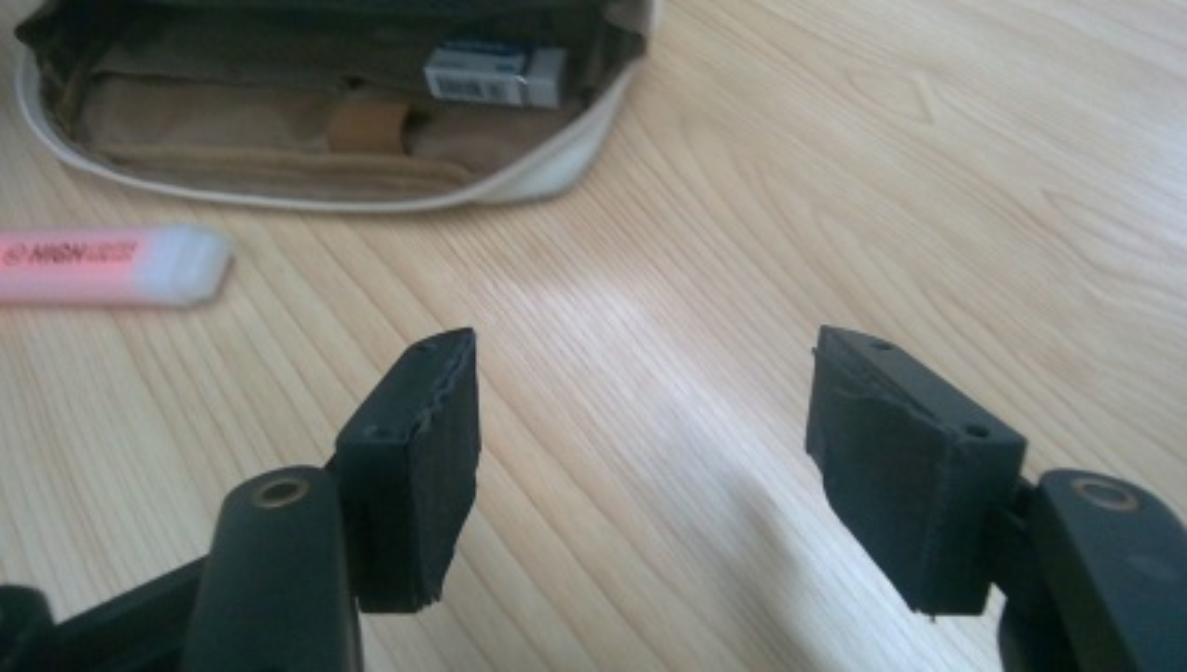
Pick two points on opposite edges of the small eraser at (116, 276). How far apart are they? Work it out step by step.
Real span ≈ 2.2 cm
Edge pixels: (116, 231), (116, 303)
Apparent span = 303 - 231 = 72 px
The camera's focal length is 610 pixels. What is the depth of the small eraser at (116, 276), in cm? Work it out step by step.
Distance = focal length * real span / apparent span = 610 * 2.2 / 72 = 18.6 cm
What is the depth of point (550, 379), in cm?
16.2
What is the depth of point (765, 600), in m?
0.132
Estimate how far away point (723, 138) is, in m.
0.194
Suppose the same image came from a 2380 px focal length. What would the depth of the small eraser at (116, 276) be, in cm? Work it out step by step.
Distance = focal length * real span / apparent span = 2380 * 2.2 / 72 = 72.7 cm
